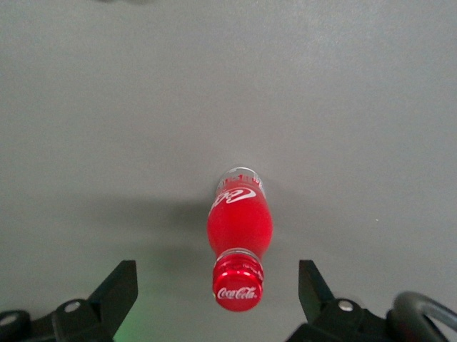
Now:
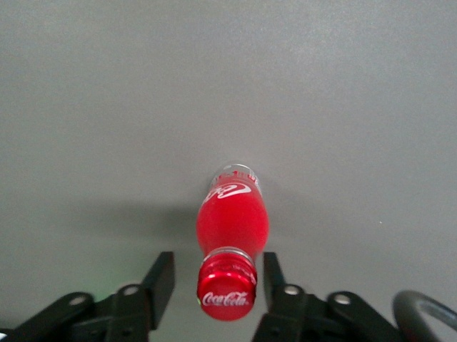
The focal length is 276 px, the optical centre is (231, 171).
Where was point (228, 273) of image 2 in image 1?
[239, 272]
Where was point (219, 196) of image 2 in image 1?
[227, 201]
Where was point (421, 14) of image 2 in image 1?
[414, 25]
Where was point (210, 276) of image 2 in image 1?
[223, 274]
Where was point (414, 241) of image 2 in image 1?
[408, 237]
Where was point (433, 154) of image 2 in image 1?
[426, 155]
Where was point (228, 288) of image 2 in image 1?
[239, 284]
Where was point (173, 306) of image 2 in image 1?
[183, 300]
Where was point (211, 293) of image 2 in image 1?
[224, 289]
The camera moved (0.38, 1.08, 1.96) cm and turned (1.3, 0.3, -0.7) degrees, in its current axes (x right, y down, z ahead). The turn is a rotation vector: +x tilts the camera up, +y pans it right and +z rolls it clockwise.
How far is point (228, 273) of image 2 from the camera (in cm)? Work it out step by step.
In image 1: (239, 272)
Lens distortion: small
Without the rotation = (239, 272) rotated by (-1.3, -0.3, 0.7) degrees = (236, 279)
Disparity in x = 236 - 228 = 8 px, too small to triangulate
Estimated depth ≈ 10.7 cm
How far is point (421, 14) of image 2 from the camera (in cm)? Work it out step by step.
In image 1: (414, 25)
Lens distortion: small
Without the rotation = (414, 25) rotated by (-1.3, -0.3, 0.7) degrees = (412, 36)
Disparity in y = 36 - 14 = 22 px
Pixels from centre = 36 - 171 = -135 px
Depth = (focal length · move down - pixels from centre · move ahead) / disparity = (276 · 1.08 - (-135) · 1.96) / 22 = (298.08 - (-264.6)) / 22 = 562.68 / 22 = 25.6 cm
